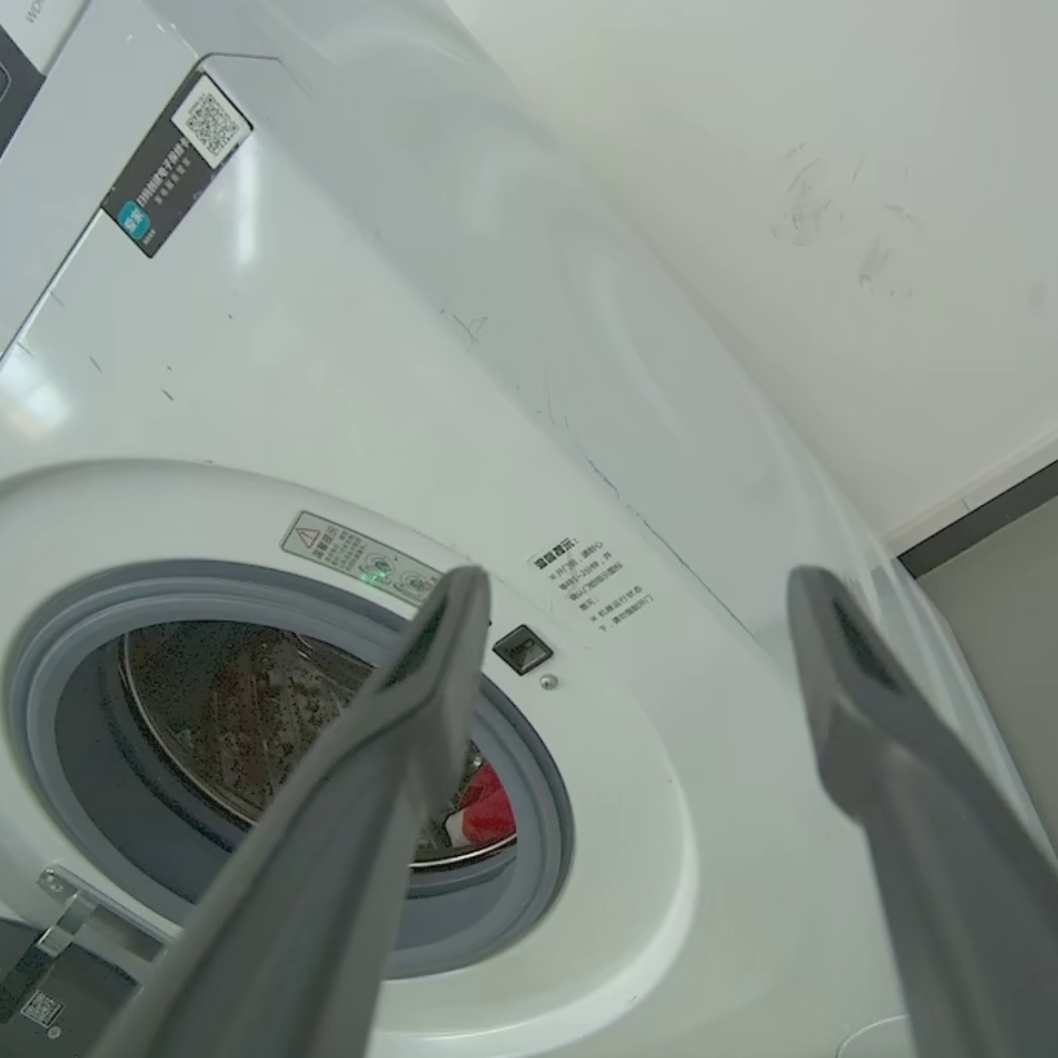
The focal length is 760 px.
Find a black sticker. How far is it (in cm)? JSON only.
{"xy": [176, 154], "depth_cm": 26.5}
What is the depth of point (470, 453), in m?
0.309
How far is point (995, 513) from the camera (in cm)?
97.9
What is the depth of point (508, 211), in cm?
42.6
